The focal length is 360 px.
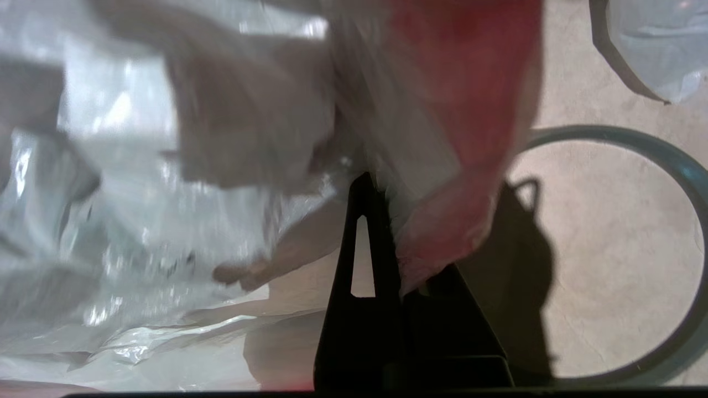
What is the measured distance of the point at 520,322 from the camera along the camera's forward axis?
12.61 inches

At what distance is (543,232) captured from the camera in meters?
0.305

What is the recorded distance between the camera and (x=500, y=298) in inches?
12.58

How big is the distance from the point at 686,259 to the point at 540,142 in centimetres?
15.6

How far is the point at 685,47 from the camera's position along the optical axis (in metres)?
0.230

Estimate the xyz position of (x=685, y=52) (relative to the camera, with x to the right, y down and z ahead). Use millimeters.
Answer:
(218, -98, 232)

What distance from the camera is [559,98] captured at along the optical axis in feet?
0.934

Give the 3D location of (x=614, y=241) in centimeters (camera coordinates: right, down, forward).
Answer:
(21.9, 3.4, 29.8)

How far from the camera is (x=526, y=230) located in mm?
307

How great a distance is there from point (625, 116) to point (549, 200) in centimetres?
8.7

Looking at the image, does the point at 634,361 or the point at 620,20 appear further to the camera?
the point at 634,361

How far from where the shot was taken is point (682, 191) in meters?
0.284

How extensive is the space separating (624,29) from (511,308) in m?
0.235

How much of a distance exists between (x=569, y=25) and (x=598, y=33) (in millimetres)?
23

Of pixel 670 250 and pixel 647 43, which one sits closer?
pixel 647 43

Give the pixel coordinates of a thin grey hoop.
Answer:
[680, 166]

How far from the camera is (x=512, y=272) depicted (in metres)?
0.314
